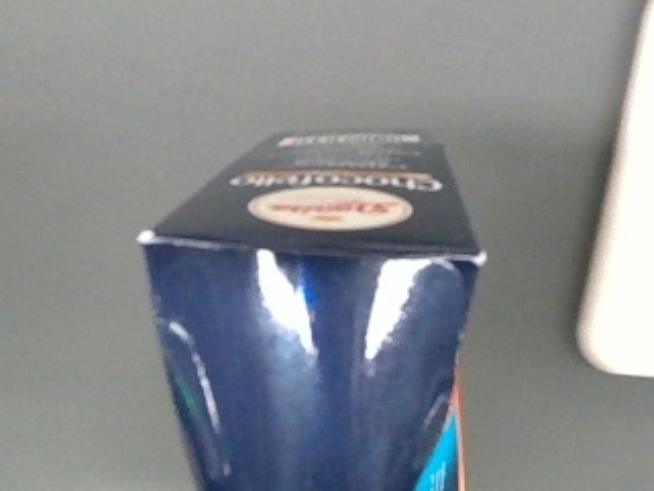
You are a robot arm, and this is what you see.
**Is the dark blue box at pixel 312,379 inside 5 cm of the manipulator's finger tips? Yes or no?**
No

